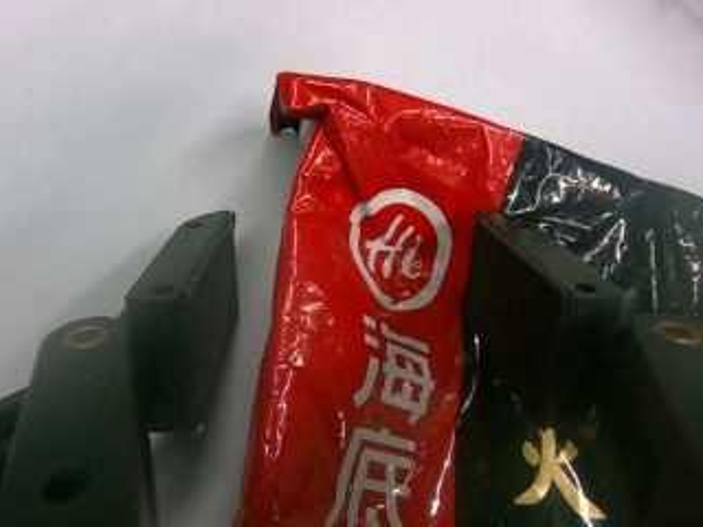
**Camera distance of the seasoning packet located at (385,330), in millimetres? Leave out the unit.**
93

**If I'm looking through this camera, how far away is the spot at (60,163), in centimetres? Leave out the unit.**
10.3

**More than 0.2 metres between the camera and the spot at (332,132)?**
nope

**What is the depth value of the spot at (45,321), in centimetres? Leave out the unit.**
9.4

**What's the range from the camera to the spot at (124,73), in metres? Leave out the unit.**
0.113

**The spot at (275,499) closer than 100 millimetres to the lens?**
yep

